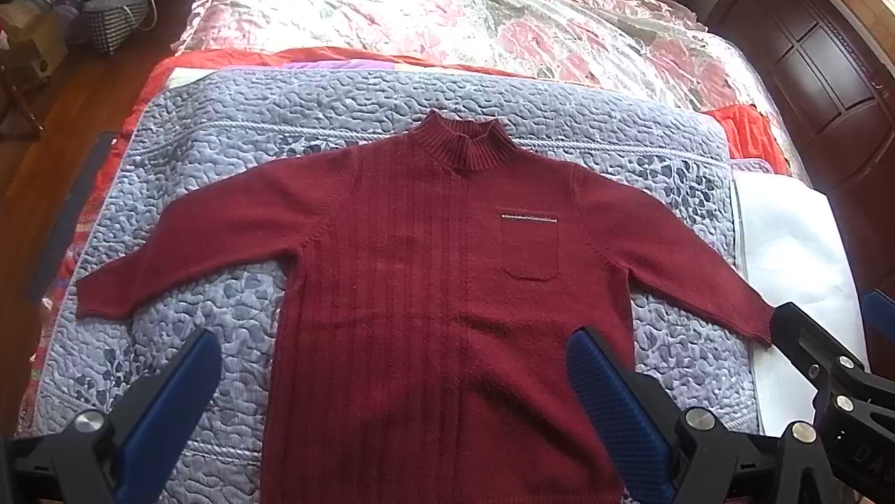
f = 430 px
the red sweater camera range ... 581 mm
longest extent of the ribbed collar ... 178 mm
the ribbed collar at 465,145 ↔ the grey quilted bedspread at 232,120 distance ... 385 mm
